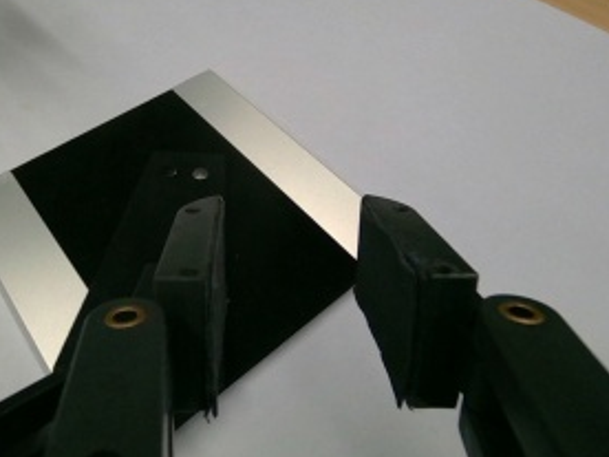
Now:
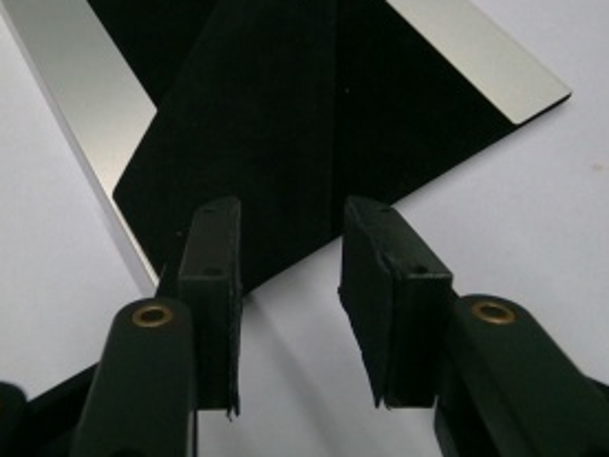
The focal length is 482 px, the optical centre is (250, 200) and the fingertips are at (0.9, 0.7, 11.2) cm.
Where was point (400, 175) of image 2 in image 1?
[280, 325]
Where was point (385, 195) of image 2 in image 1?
[269, 343]
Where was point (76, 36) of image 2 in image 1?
[21, 230]
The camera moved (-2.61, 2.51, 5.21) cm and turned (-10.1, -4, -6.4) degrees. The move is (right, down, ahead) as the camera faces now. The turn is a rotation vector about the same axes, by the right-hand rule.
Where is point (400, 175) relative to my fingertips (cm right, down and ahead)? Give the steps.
Same point in image 1: (280, 325)
Lens distortion: small
Corrected for the turn = (280, 325) rotated by (10.1, 4, 6.4) degrees = (303, 242)
Parallax in x = 303 − 400 = -97 px
Pixels from centre = 303 − 250 = 53 px
Depth = (focal length × move right − pixels from centre × move ahead) ÷ parallax = (482 × (-2.61) − 53 × 5.21) ÷ (-97) = (-1258.02 − 276.13) ÷ (-97) = -1534.15 ÷ (-97) = 15.8 cm
Right of the camera = (x − centre x) × depth ÷ focal length = (400 − 250) × 15.8 ÷ 482 = 4.9 cm
Down from the camera = (y − centre y) × depth ÷ focal length = (175 − 200) × 15.8 ÷ 482 = -0.8 cm
From the fingertips = (right, down, depth) − fingertips = (4.9, -0.8, 15.8) − (0.9, 0.7, 11.2) = (4.0, -1.5, 4.6) cm
Would closing now pinch that exact spot? no
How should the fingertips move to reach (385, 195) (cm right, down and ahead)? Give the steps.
Same point in image 1: (269, 343)
Lens distortion: small
Corrected for the turn = (269, 343) rotated by (10.1, 4, 6.4) degrees = (291, 258)
Parallax in x = 291 − 385 = -94 px
Pixels from centre = 291 − 250 = 41 px
Depth = (focal length × move right − pixels from centre × move ahead) ÷ parallax = (482 × (-2.61) − 41 × 5.21) ÷ (-94) = (-1258.02 − 213.61) ÷ (-94) = -1471.63 ÷ (-94) = 15.7 cm
Right of the camera = (x − centre x) × depth ÷ focal length = (385 − 250) × 15.7 ÷ 482 = 4.4 cm
Down from the camera = (y − centre y) × depth ÷ focal length = (195 − 200) × 15.7 ÷ 482 = -0.2 cm
From the fingertips = (right, down, depth) − fingertips = (4.4, -0.2, 15.7) − (0.9, 0.7, 11.2) = (3.5, -0.9, 4.5) cm
Would closing now pinch that exact spot? no
